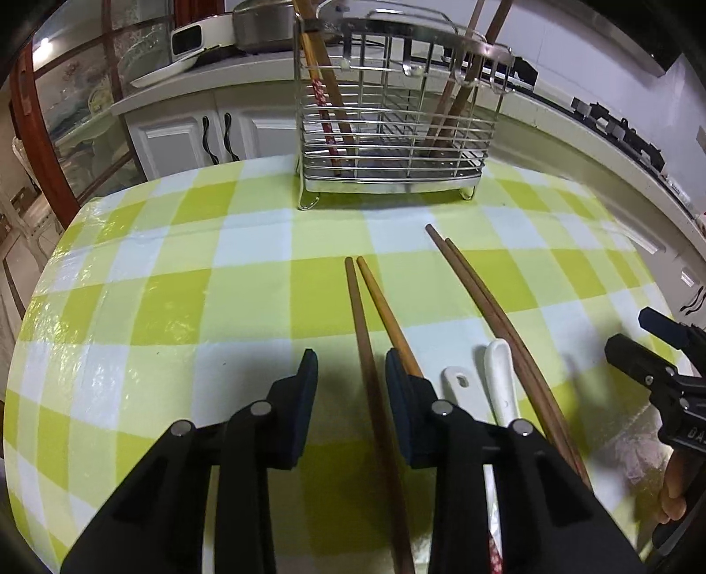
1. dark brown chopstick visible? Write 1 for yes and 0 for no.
1
